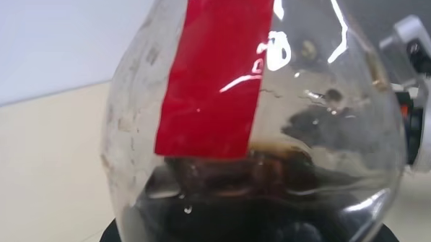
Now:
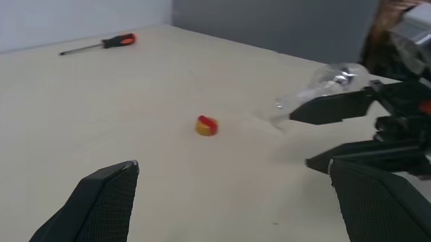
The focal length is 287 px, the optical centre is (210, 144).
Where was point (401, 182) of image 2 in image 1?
on the gripper
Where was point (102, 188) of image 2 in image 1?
on the gripper
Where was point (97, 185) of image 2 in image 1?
on the gripper
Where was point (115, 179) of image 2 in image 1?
on the gripper
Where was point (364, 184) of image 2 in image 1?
on the gripper
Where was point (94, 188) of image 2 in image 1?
on the gripper
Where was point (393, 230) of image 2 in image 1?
on the gripper
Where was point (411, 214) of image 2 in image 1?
on the gripper
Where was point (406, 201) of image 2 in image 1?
on the gripper
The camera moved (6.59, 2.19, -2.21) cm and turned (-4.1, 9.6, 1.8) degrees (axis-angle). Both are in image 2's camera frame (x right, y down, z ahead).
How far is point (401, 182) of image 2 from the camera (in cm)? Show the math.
Match in image 1: it moves with the camera, so can't triangulate
Estimated depth ≈ 7.5 cm
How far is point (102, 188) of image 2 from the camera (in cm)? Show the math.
Match in image 1: it moves with the camera, so can't triangulate
Estimated depth ≈ 7.3 cm
